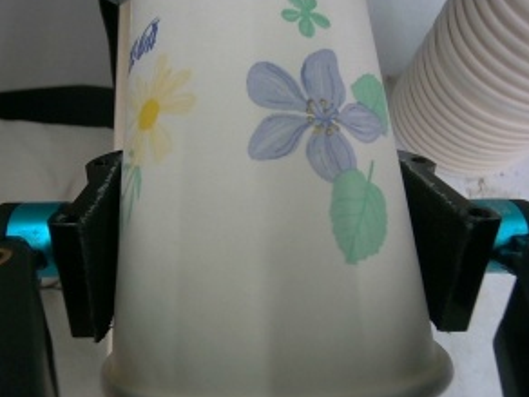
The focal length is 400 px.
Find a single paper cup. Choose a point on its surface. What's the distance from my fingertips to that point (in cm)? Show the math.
Where the fingertips would meet: pixel (255, 220), depth ~ 11.2 cm
Single paper cup: pixel (267, 205), depth ~ 5.5 cm
Ahead = object depth - fingertip depth = 5.5 - 11.2 = -5.7 cm
Right of the fingertips ~ -0.3 cm
Down from the fingertips ~ -0.5 cm
Straight-line distance = sqrt(ahead**2 + right**2 + down**2) = sqrt((-5.7)**2 + (-0.3)**2 + (-0.5)**2) = 5.7 cm
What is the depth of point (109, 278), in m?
0.076
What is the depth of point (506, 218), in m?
0.072
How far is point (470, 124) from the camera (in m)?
0.163
